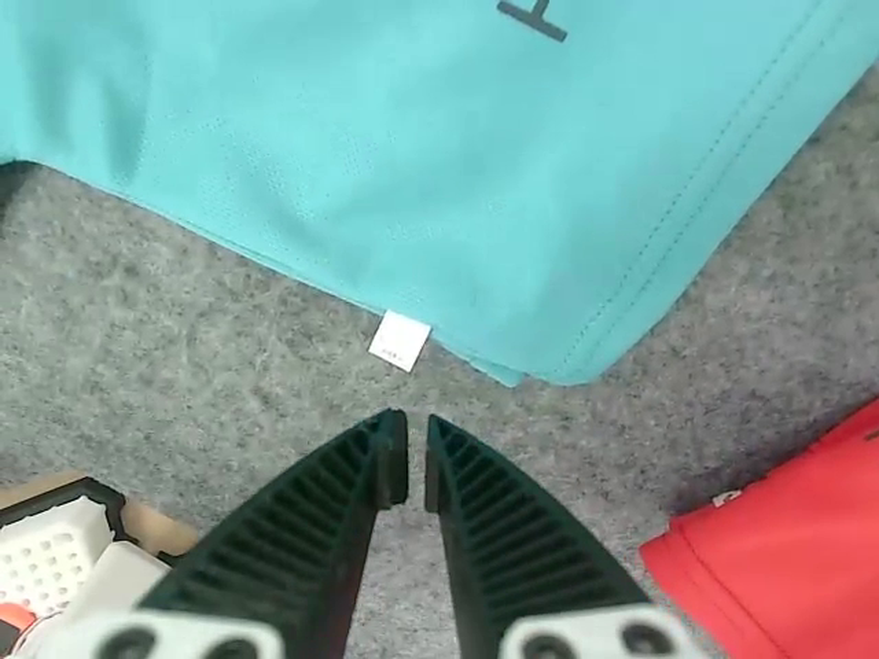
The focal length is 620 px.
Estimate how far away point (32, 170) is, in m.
0.18
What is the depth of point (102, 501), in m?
0.25
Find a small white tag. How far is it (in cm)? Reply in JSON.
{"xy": [400, 341], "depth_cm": 20.2}
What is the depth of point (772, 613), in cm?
21.0
